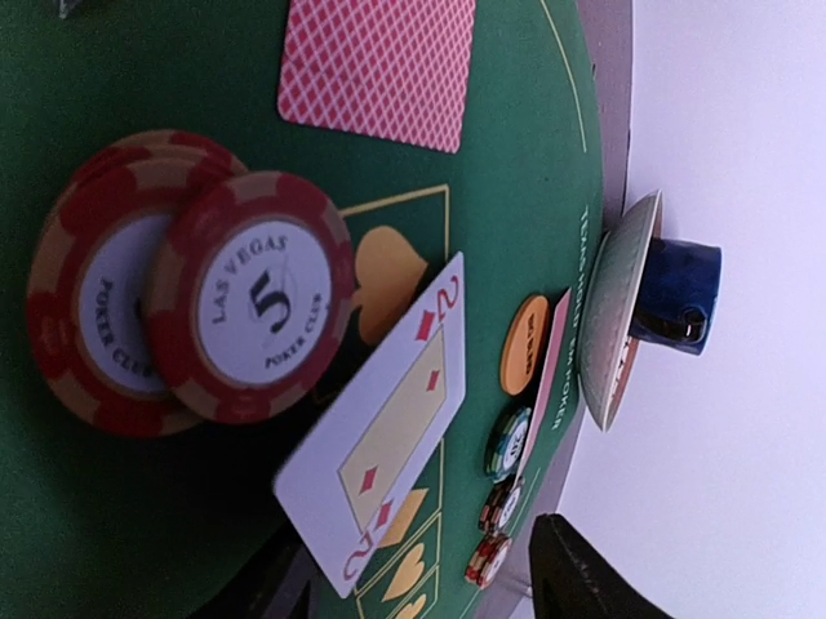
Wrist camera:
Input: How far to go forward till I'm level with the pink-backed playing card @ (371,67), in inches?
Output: 1.4 in
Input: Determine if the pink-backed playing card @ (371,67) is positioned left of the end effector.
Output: yes
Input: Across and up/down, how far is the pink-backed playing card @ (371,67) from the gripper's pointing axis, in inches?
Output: left: 0.5 in, up: 3.9 in
